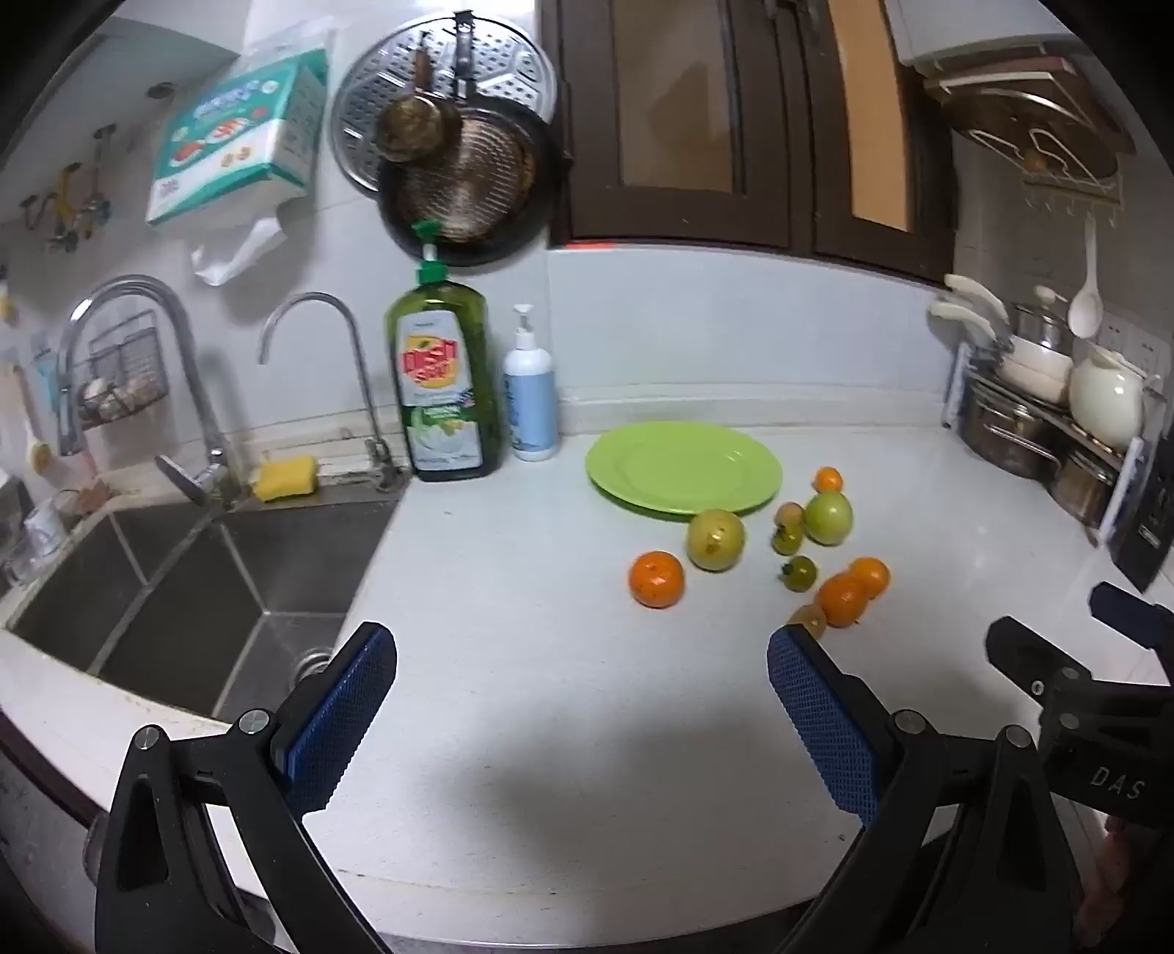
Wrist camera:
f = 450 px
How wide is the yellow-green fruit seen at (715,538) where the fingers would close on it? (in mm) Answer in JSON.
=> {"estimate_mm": 47}
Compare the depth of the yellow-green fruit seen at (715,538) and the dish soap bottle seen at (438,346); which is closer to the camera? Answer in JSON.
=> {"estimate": "yellow-green fruit"}
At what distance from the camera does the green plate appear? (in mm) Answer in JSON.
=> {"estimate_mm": 505}
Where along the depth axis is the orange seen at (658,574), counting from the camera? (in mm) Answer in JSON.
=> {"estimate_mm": 314}
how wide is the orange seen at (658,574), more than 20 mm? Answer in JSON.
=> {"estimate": true}
